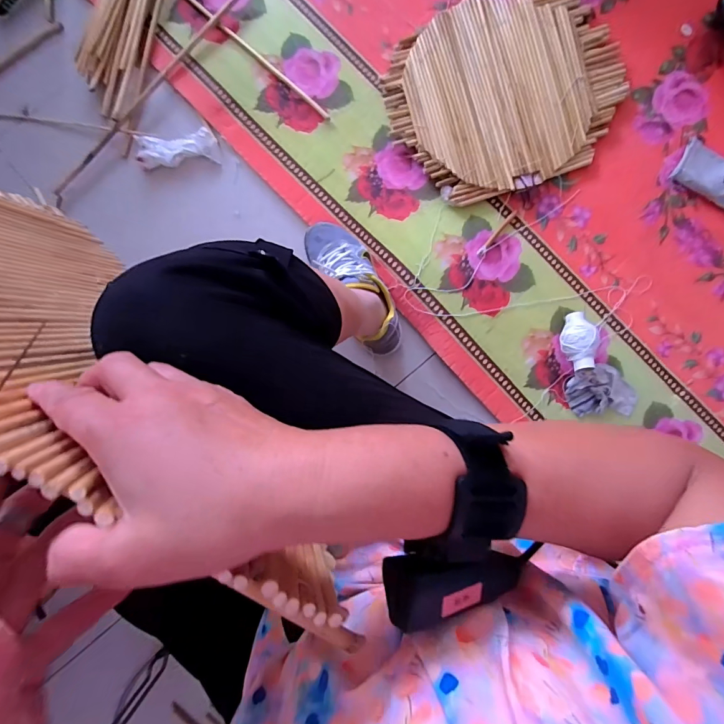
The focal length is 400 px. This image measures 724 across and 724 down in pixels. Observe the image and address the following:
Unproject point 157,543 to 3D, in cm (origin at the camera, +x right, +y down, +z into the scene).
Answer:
(-7.3, 6.6, 15.0)

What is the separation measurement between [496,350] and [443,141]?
0.379 meters

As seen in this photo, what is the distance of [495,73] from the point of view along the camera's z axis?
68.5 centimetres

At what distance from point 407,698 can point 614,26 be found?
104.0cm

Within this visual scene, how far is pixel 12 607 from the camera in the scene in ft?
0.651

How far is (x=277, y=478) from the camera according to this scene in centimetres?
16.1

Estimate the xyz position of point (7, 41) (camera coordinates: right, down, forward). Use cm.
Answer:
(-64.0, -58.5, 79.2)

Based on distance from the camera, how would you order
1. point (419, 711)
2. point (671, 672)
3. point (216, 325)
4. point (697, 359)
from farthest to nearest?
1. point (697, 359)
2. point (216, 325)
3. point (419, 711)
4. point (671, 672)

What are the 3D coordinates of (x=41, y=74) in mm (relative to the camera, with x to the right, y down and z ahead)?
(-574, -521, 780)

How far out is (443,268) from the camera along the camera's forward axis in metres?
0.679

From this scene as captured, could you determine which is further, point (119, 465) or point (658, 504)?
point (658, 504)

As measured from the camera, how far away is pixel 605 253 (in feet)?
2.250

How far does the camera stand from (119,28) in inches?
29.40

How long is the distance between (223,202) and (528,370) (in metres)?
0.624

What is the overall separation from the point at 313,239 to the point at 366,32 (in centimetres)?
40.0

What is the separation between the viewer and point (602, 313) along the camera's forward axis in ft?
2.239

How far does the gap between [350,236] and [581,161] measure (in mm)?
434

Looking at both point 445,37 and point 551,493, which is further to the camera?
point 445,37

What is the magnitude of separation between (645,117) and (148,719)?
1.411 metres

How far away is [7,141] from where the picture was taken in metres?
0.799

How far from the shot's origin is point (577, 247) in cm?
68.6

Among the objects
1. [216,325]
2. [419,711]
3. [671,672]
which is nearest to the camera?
[671,672]

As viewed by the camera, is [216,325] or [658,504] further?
[216,325]
